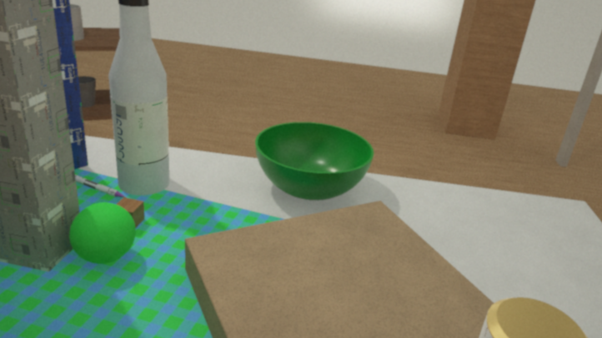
Could you figure out which of the spot at pixel [549, 278] and the bowl located at [313, 156] is farther away? The bowl located at [313, 156]
When you look at this picture and think about how far things are from the camera, which would you say is nearer, the pen located at [98, 186] or the ball located at [102, 233]? The ball
What's the camera's distance to the bottle located at [138, 100]? 52.4cm
Of the spot at pixel [80, 188] and the spot at pixel [37, 175], which is a longer way from the camera? The spot at pixel [80, 188]
Give the depth of the spot at pixel [209, 294] relative to the camera. 39.0cm
in the picture how much farther away the spot at pixel [375, 161] is than the spot at pixel [296, 314] 249.6cm
I want to know how far the spot at pixel [90, 89] is from the camera. 182.5cm
